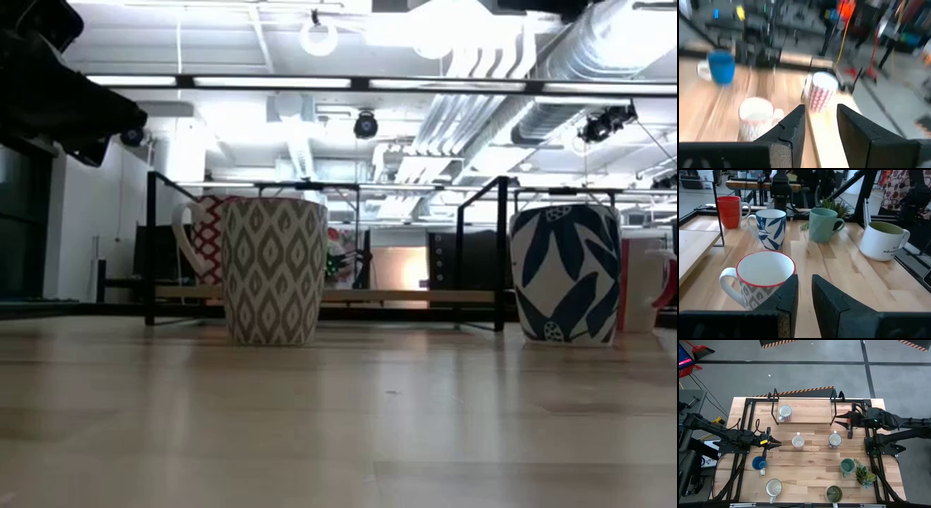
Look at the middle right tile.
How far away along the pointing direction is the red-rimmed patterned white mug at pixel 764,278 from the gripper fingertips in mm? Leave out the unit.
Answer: 130
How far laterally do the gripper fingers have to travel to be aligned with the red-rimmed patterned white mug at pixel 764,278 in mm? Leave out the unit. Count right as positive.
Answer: -58
